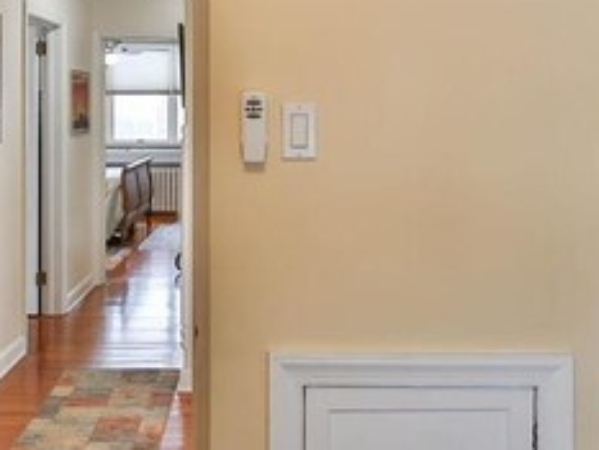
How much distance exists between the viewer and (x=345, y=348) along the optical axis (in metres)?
1.68

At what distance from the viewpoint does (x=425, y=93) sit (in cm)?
163

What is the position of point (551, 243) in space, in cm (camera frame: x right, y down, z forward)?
(51, 3, 168)

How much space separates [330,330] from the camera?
168 centimetres

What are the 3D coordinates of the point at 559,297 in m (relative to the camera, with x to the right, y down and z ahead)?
(0.53, 0.14, 1.69)

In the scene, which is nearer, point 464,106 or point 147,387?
point 464,106

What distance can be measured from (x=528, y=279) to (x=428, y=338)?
9.4 inches

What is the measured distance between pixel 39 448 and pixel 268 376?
6.80 feet

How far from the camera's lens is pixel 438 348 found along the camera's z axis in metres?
1.69

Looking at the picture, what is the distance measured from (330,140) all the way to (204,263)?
37 cm

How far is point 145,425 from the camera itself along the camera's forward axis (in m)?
3.65

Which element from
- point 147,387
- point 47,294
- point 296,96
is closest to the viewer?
point 296,96

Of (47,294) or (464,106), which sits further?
(47,294)

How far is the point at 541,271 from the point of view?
1.68 metres

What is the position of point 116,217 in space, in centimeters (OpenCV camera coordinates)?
(-177, -9, 768)

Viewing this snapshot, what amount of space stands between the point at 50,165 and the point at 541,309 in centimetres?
414

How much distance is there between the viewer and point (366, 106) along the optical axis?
5.35 ft

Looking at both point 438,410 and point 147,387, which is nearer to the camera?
point 438,410

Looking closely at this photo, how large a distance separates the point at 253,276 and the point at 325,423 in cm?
33

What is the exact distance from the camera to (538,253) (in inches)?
66.1

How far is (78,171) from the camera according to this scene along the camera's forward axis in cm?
575

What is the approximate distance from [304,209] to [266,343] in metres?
0.29

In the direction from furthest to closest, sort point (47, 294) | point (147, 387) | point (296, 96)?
point (47, 294) → point (147, 387) → point (296, 96)
